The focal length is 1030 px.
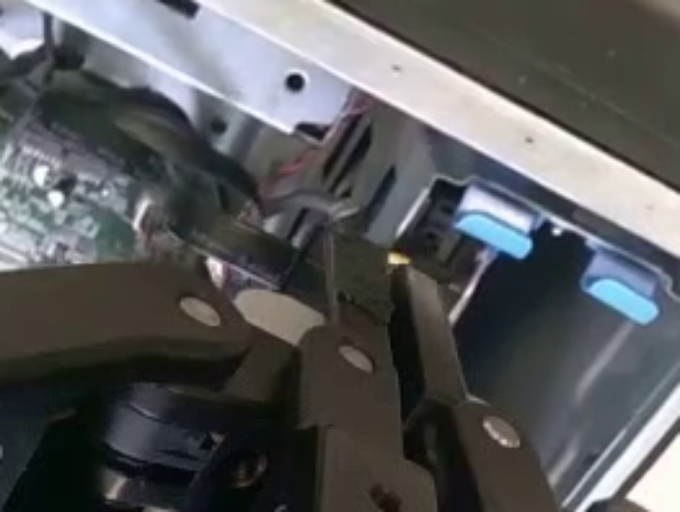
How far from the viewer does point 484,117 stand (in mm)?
189

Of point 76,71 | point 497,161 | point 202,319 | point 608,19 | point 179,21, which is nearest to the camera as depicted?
point 202,319

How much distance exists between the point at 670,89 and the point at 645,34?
0.037 ft

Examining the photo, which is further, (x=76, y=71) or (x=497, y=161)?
(x=76, y=71)

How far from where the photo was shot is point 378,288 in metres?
0.14

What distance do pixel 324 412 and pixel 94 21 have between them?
17.3cm

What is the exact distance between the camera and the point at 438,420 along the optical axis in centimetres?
12.6

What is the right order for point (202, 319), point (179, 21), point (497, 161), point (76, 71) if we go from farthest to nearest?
point (76, 71)
point (179, 21)
point (497, 161)
point (202, 319)

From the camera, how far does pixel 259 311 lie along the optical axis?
0.13m

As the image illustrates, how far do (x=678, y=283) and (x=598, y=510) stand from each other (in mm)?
115

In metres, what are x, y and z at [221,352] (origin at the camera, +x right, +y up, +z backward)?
(-0.013, -0.010, -0.108)

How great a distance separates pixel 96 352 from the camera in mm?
96

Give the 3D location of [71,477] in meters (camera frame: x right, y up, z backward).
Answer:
(-0.028, -0.023, -0.103)

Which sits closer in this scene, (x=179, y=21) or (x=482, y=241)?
(x=482, y=241)

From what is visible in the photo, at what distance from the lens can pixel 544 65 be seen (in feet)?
0.61

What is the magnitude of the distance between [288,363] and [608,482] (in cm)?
13.6

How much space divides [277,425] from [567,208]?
0.394 feet

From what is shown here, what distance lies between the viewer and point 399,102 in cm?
18.8

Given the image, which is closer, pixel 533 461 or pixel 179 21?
pixel 533 461

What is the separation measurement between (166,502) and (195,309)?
0.02 meters

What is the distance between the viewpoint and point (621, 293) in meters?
0.21

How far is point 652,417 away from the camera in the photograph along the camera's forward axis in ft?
0.73

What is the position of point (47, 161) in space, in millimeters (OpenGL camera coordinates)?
(-98, 31, -347)
